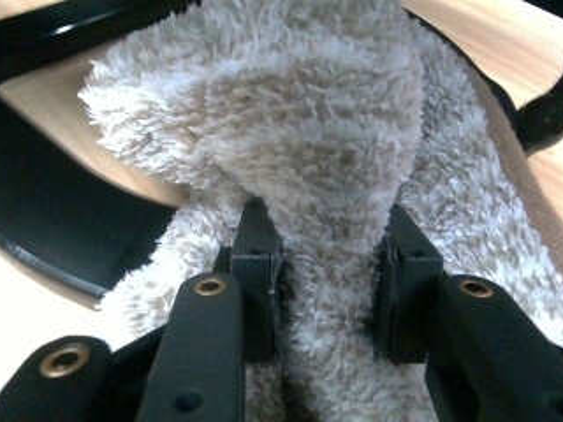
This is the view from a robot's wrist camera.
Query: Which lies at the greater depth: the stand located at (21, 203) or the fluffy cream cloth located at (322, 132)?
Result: The stand is more distant.
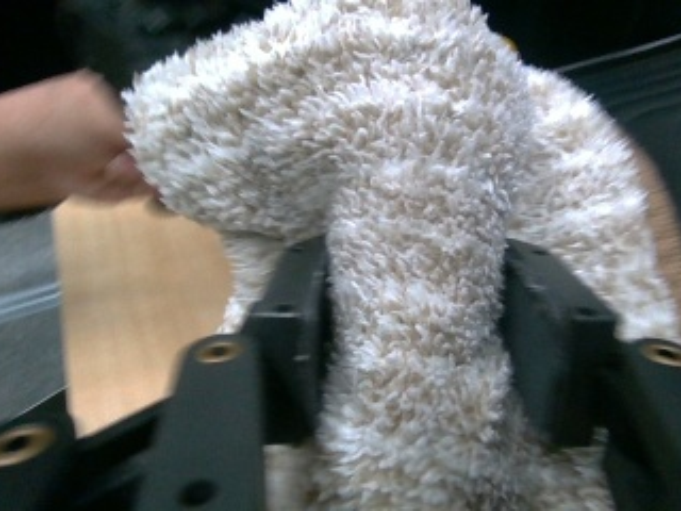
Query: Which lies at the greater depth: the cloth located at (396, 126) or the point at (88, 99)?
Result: The point at (88, 99) is more distant.
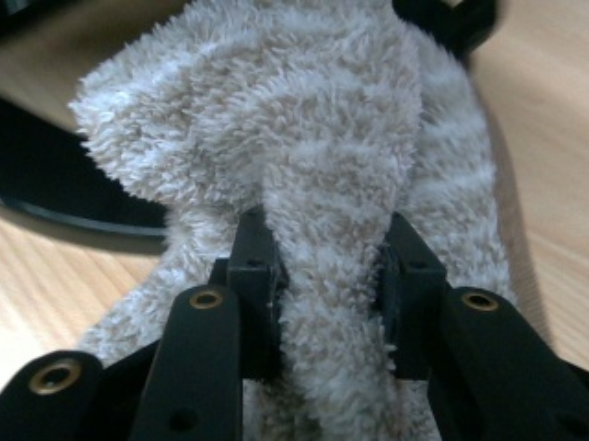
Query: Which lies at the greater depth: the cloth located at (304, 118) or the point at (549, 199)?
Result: The point at (549, 199) is more distant.
